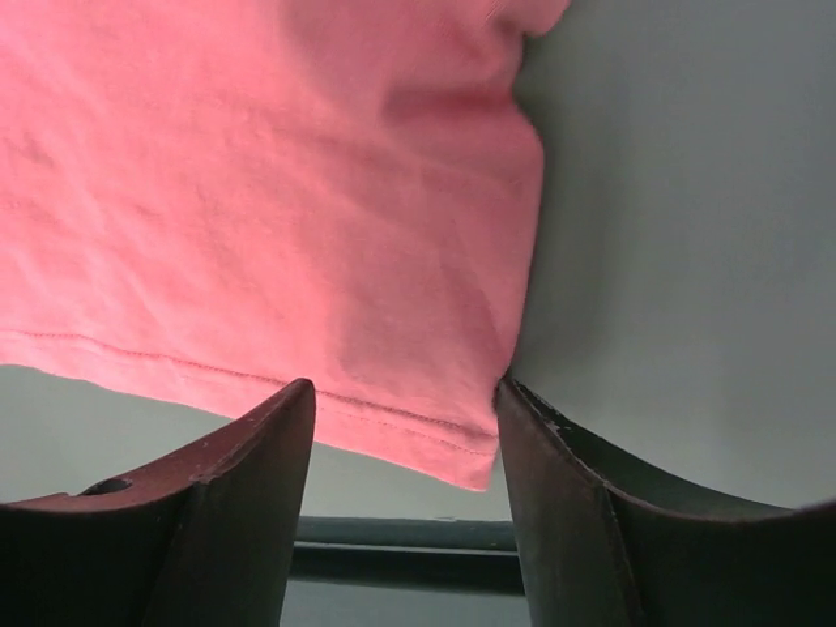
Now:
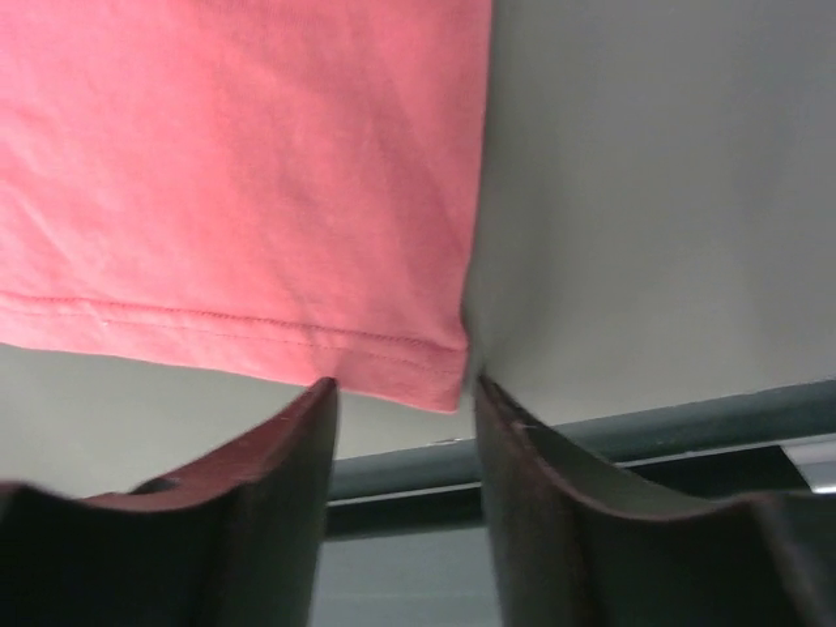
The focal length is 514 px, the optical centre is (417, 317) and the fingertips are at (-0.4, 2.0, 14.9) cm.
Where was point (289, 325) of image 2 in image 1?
[342, 399]
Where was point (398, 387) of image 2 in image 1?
[434, 463]
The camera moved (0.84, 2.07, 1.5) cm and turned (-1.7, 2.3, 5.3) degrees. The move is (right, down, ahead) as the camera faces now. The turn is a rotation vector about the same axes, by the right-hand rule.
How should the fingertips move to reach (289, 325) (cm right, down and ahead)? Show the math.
Same point in image 1: (342, 399)
Lens distortion: small
Corrected for the turn = (342, 399) rotated by (1.7, -2.3, -5.3) degrees = (328, 391)
Parallax in y = 391 − 325 = 66 px
Pixels from centre = 391 − 317 = 74 px
Depth = (focal length × move down − pixels from centre × move ahead) / parallax = (514 × 2.07 − 74 × 1.5) / 66 = (1063.98 − 111) / 66 = 952.98 / 66 = 14.4 cm
Right of the camera = (x − centre x) × depth / focal length = (289 − 417) × 14.4 / 514 = -3.6 cm
Down from the camera = (y − centre y) × depth / focal length = (325 − 317) × 14.4 / 514 = 0.2 cm
Offset = (right, down, depth) − fingertips = (-3.6, 0.2, 14.4) − (-0.4, 2.0, 14.9) = (-3.2, -1.8, -0.5) cm
Would the fingertips close on that exact spot? maybe
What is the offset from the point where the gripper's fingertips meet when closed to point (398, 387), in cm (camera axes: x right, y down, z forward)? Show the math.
Same point in image 1: (434, 463)
Lens distortion: small
Corrected for the turn = (434, 463) rotated by (1.7, -2.3, -5.3) degrees = (426, 445)
Parallax in y = 445 − 387 = 58 px
Pixels from centre = 445 − 317 = 128 px
Depth = (focal length × move down − pixels from centre × move ahead) / parallax = (514 × 2.07 − 128 × 1.5) / 58 = (1063.98 − 192) / 58 = 871.98 / 58 = 15.0 cm
Right of the camera = (x − centre x) × depth / focal length = (398 − 417) × 15.0 / 514 = -0.6 cm
Down from the camera = (y − centre y) × depth / focal length = (387 − 317) × 15.0 / 514 = 2.0 cm
Offset = (right, down, depth) − fingertips = (-0.6, 2.0, 15.0) − (-0.4, 2.0, 14.9) = (-0.2, 0.0, 0.1) cm
Would the fingertips close on that exact spot? yes
